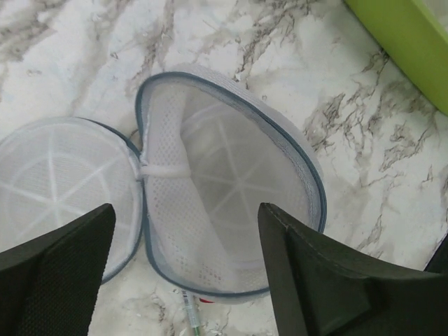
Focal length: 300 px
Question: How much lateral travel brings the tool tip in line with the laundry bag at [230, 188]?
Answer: About 3.9 cm right, I think.

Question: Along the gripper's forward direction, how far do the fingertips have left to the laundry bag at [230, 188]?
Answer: 10.7 cm forward.

